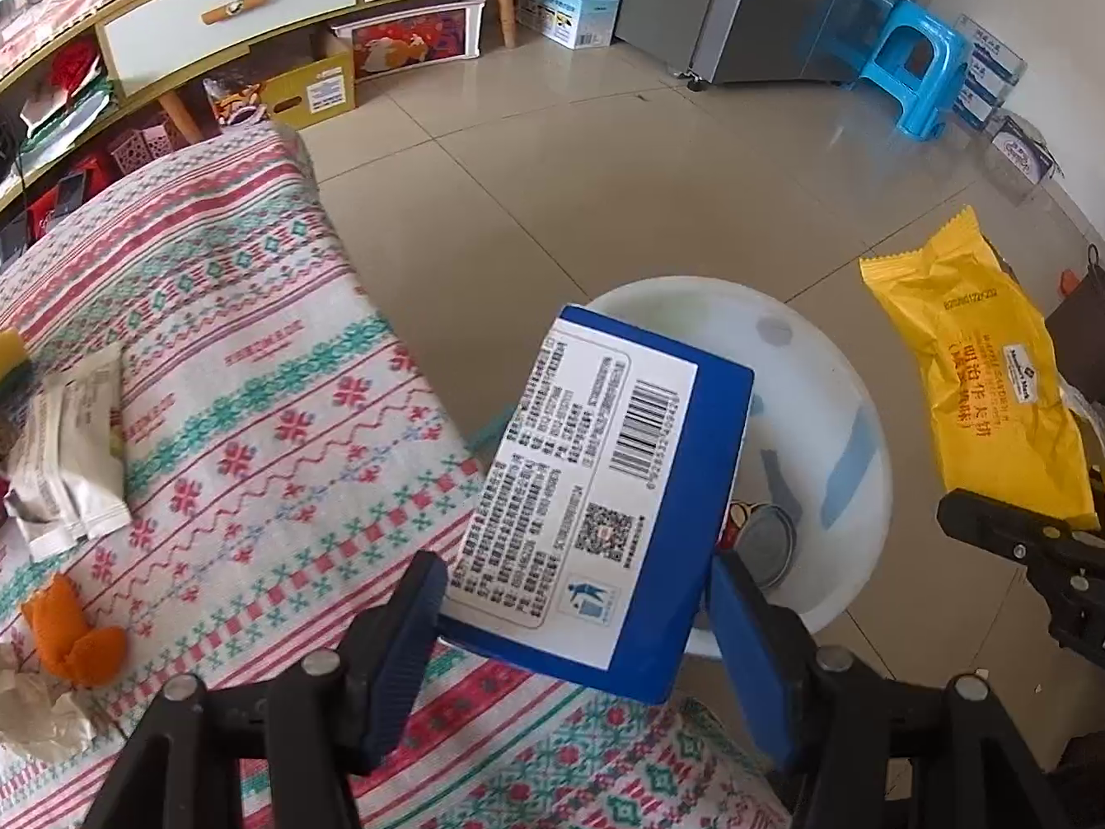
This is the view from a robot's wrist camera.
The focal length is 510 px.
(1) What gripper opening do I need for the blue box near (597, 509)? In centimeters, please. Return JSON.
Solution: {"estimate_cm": 5.5}
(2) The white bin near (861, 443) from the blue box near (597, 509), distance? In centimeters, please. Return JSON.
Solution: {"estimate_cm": 19.4}
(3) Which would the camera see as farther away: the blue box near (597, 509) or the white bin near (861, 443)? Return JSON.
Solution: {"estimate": "white bin"}
